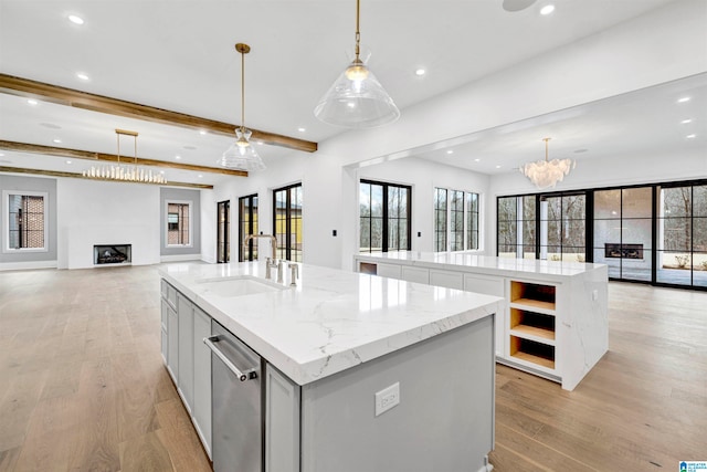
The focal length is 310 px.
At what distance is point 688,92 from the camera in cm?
363

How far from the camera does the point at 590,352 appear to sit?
278cm

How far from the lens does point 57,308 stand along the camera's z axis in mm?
4781

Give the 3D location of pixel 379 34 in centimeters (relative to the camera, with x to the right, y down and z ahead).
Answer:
(22, -170, 263)

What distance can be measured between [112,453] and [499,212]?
369 inches

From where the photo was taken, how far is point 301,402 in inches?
36.2

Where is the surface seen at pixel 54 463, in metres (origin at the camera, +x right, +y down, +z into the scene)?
(-1.62, 1.24, 1.70)

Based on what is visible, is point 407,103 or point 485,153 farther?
point 485,153

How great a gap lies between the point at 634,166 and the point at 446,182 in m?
3.83

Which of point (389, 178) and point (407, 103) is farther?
point (389, 178)

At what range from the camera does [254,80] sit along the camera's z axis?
3.44 metres

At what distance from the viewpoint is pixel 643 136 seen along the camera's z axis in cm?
537

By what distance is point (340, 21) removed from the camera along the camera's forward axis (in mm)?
2467

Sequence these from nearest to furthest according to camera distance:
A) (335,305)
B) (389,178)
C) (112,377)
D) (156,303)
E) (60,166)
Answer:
(335,305) → (112,377) → (156,303) → (389,178) → (60,166)

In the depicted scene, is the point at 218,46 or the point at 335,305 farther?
the point at 218,46

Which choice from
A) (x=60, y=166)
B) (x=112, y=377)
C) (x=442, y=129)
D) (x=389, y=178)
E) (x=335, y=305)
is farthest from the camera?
(x=60, y=166)

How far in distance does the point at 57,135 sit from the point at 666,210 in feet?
38.4

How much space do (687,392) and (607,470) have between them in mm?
1445

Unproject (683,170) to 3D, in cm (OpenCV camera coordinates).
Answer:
(642, -127, 609)

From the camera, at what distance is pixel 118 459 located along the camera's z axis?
1735 mm

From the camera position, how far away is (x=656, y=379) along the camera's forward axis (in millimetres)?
2613

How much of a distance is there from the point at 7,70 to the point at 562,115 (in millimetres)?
5391

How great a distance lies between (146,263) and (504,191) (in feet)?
37.6
